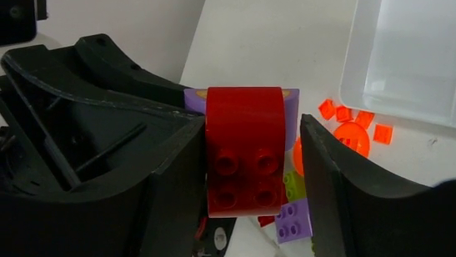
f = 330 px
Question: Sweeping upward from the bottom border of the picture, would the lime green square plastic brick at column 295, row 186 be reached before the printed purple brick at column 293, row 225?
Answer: no

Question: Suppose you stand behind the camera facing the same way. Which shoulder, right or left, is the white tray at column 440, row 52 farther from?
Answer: left

